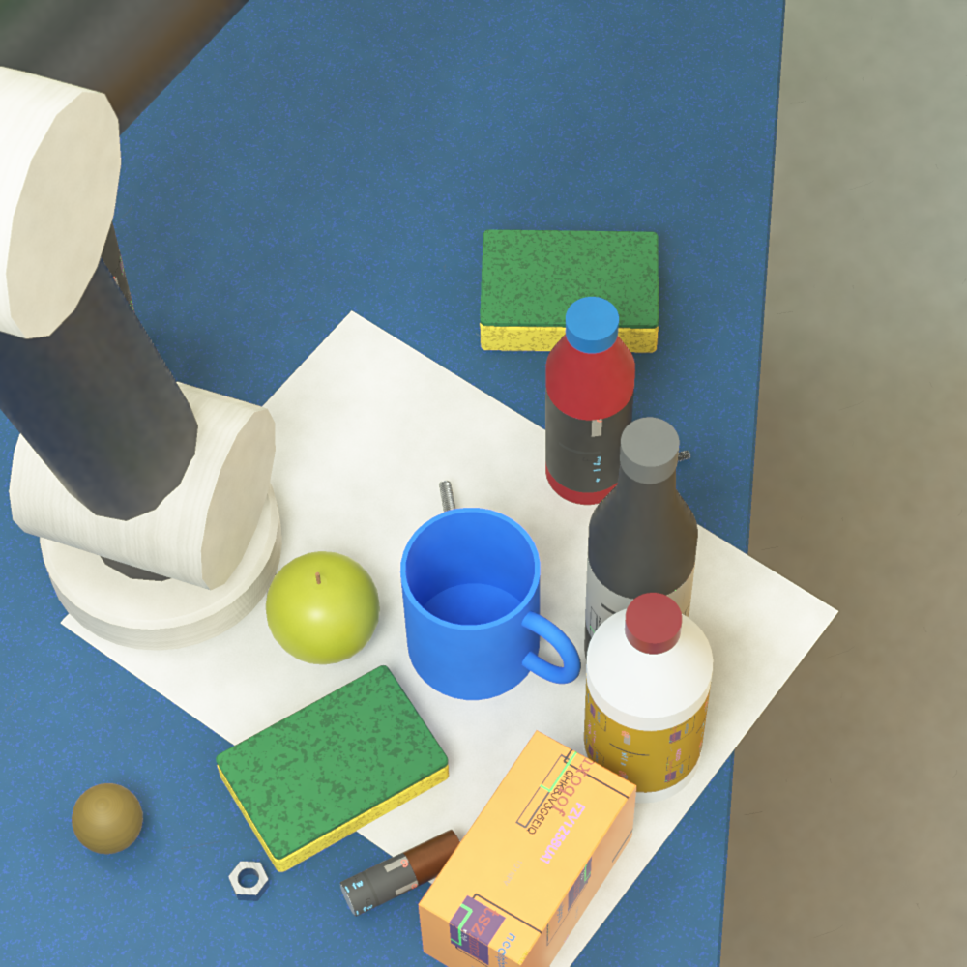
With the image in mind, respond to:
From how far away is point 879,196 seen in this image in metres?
2.664

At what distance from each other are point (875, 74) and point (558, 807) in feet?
5.261

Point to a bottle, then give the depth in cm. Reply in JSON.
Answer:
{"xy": [648, 696], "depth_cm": 131.0}

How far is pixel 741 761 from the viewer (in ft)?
7.626

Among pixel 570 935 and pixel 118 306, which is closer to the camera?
pixel 118 306

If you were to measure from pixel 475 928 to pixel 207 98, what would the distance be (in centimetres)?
65.9

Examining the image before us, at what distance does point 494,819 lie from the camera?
1.330m

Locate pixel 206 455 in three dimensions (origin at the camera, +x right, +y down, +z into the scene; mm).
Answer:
(-154, -15, 1367)

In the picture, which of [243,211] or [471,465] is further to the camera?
[243,211]

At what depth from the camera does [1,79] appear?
1.023m

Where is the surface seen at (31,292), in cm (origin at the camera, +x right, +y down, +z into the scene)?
(-19.0, -8.0, 103.3)

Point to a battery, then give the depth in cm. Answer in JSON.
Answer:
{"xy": [398, 873], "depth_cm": 137.1}

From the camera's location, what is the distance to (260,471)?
1440 millimetres

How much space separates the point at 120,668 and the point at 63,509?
124 millimetres

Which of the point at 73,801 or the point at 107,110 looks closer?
the point at 107,110

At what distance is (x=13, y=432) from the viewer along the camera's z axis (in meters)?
1.550

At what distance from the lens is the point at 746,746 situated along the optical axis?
7.652ft

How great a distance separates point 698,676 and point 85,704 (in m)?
0.375

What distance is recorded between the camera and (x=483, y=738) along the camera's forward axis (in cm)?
143.5
